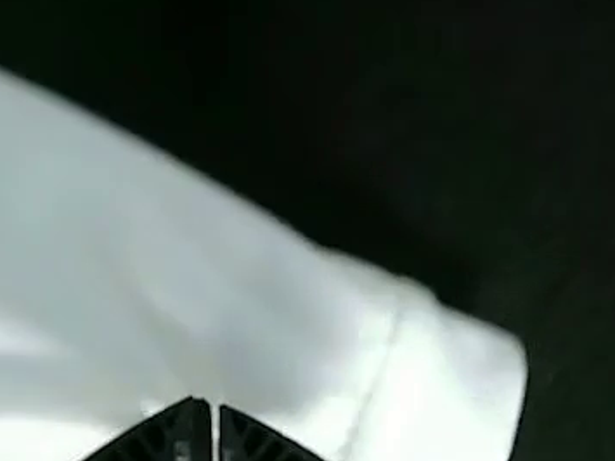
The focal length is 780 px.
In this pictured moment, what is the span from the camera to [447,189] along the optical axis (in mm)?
143

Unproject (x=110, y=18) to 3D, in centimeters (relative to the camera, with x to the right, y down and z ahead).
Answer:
(-3.3, -3.5, 13.1)

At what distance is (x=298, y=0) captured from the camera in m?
0.135

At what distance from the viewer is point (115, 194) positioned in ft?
0.424

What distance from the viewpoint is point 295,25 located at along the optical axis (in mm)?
135

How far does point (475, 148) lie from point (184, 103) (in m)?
0.052

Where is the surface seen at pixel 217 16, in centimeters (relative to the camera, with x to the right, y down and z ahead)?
(-1.5, -3.5, 13.3)

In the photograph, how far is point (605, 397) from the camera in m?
0.155

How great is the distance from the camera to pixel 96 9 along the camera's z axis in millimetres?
131

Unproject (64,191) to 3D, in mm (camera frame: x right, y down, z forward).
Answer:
(-40, -6, 128)

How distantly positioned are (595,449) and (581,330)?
0.026m

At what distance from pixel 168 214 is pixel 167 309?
0.016 m

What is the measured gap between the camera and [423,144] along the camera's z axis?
0.141 metres

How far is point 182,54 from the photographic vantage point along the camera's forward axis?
0.134m

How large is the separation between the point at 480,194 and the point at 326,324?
3.8 cm

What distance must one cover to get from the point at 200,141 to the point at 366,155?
0.029m

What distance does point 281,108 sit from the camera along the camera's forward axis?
137 mm

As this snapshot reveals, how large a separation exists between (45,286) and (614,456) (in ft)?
0.377
